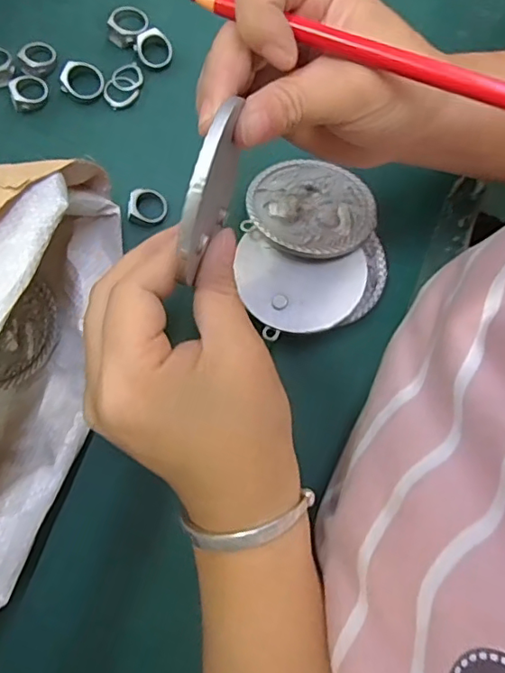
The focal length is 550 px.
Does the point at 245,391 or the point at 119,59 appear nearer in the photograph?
the point at 245,391

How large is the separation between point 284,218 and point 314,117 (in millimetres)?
102

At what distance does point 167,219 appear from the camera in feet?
1.066

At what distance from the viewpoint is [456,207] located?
0.351 metres

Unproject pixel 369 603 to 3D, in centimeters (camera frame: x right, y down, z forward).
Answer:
(3.9, 9.0, 21.0)

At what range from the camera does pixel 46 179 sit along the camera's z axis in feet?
0.759

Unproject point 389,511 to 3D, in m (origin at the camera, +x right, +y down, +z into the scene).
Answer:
(0.049, 0.063, 0.222)

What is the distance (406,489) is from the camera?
0.226 metres

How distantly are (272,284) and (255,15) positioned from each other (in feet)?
0.495

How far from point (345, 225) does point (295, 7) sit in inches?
5.20

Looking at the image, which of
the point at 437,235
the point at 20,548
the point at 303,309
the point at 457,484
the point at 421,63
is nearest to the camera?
the point at 421,63

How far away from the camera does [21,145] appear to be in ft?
1.085

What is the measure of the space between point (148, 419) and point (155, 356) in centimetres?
2.1

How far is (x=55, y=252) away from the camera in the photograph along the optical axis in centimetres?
30.4

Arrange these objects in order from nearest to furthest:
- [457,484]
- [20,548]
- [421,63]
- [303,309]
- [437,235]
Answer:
1. [421,63]
2. [457,484]
3. [20,548]
4. [303,309]
5. [437,235]

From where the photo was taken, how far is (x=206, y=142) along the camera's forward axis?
0.192 m

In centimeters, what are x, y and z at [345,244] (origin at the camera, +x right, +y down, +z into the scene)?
(5.1, -5.3, 31.0)

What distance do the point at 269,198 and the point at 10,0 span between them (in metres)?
0.233

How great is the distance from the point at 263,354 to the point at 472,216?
20.9 centimetres

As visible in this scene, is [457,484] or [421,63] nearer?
[421,63]

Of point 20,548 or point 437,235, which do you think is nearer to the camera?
point 20,548

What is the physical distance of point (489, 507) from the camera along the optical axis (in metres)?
0.205

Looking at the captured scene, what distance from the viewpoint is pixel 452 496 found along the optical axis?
8.47 inches
